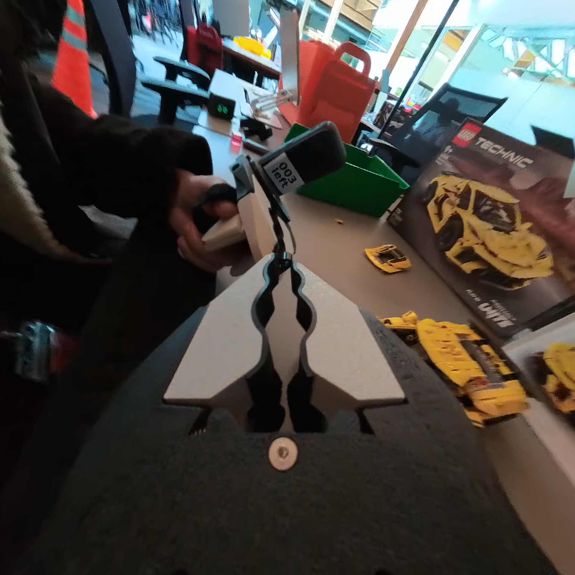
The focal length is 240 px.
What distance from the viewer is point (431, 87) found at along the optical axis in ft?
15.45

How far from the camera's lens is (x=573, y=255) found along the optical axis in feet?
1.24

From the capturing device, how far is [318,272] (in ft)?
1.27

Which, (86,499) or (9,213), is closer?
(86,499)

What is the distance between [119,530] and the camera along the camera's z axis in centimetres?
4.0

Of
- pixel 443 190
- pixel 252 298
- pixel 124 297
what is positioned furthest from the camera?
pixel 443 190

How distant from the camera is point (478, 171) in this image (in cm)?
49.2

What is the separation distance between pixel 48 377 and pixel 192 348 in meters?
0.24

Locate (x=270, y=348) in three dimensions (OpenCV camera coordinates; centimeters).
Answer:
(-1.8, 6.6, 25.8)

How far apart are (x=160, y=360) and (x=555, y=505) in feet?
1.39

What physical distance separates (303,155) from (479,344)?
0.33 metres

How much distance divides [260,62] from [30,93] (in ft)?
9.29

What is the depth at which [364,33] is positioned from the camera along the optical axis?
16.123 feet

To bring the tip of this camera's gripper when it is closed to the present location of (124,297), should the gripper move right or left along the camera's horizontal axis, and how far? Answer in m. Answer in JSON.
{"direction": "left", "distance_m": 0.146}

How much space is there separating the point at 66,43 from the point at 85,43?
3.93 inches

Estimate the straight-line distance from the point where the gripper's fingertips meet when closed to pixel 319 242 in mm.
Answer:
318

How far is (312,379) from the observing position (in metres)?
0.07

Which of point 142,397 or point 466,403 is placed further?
point 466,403

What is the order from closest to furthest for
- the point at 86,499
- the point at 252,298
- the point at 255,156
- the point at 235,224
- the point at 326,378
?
the point at 86,499, the point at 326,378, the point at 252,298, the point at 235,224, the point at 255,156

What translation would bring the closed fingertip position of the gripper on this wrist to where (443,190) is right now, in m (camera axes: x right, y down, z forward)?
(0.354, -0.206, 0.395)

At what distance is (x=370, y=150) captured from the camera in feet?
3.79

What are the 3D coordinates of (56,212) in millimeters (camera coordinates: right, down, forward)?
(-234, -76, 244)

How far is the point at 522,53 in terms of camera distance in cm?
374.6

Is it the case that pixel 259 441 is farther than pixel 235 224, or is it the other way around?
pixel 235 224

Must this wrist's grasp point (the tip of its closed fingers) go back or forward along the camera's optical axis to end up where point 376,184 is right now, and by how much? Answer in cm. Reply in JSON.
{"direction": "forward", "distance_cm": 43.5}

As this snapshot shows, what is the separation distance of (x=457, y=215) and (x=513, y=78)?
540.3 cm

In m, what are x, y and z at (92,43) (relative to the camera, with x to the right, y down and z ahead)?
(-1.925, -2.410, 2.383)
